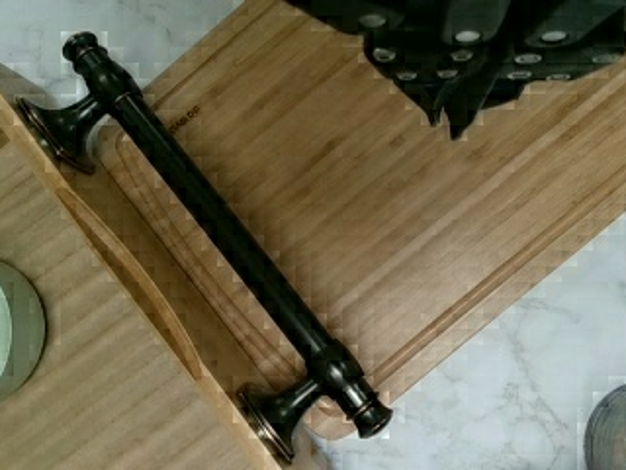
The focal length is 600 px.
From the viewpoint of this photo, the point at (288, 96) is 45.6 cm away.
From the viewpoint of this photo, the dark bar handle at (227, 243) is 37.4 cm away.
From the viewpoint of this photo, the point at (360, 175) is 44.5 cm away.
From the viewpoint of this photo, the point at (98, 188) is 41.0 cm away.
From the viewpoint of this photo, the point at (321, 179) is 44.8 cm away.
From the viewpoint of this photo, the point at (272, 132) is 45.5 cm away.
